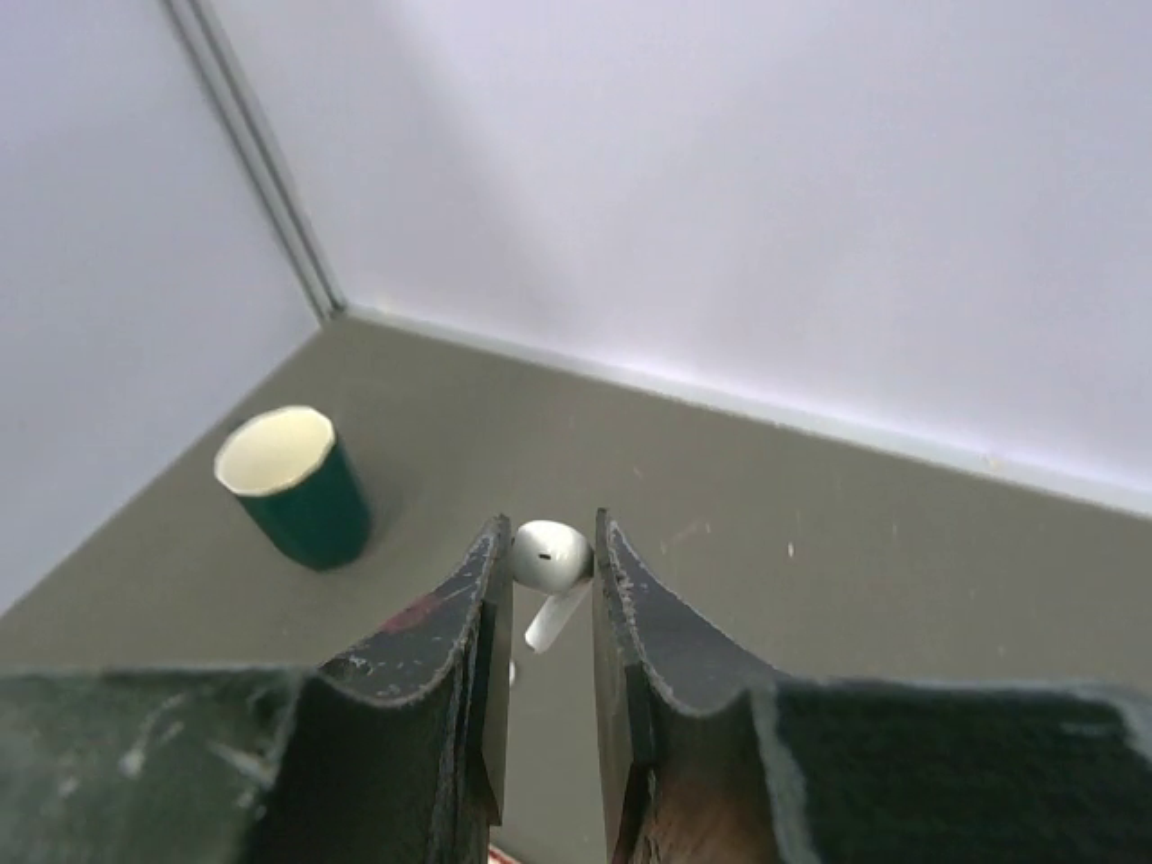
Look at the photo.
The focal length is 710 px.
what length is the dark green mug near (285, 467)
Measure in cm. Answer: about 12.9 cm
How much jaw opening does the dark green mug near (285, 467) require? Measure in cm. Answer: about 8.0 cm
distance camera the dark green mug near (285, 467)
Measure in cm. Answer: about 52.0 cm
